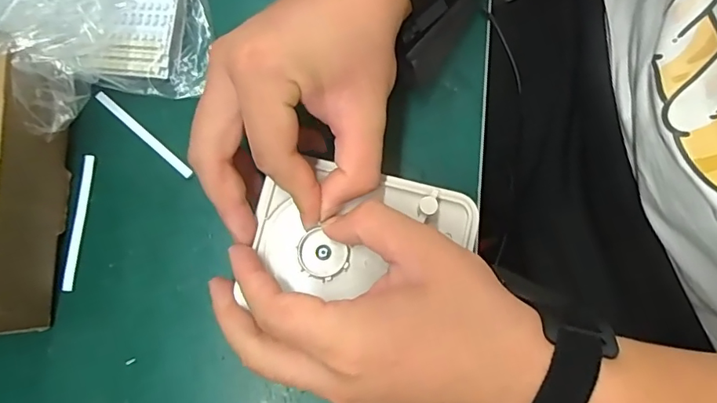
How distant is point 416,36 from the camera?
0.31m

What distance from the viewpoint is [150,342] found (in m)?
0.32

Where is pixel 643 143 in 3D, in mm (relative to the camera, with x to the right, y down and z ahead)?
(198, -40, 349)

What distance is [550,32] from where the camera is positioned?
45.4 cm

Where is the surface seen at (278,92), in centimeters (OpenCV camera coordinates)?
(-3.8, -5.2, 23.7)

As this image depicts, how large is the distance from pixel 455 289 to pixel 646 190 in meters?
0.20

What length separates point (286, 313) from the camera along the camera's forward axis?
23.2cm

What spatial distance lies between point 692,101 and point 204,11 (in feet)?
1.08

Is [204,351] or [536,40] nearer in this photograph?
[204,351]

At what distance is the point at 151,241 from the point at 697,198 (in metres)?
0.35

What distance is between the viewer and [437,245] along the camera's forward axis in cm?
25.0

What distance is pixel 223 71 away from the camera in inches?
9.76

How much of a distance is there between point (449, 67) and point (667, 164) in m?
0.15

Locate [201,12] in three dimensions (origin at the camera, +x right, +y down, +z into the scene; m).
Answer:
(-0.110, -0.132, 0.350)

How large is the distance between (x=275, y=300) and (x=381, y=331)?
0.180 feet

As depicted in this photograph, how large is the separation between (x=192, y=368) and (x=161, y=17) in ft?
0.77

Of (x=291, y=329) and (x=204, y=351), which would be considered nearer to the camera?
(x=291, y=329)

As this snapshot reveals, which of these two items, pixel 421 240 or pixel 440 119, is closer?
pixel 421 240

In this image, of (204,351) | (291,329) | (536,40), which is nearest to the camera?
(291,329)

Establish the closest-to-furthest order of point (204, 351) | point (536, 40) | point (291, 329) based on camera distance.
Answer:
point (291, 329) → point (204, 351) → point (536, 40)

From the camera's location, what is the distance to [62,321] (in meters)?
0.32

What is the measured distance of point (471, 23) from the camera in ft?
1.13

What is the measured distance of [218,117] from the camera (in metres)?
0.25
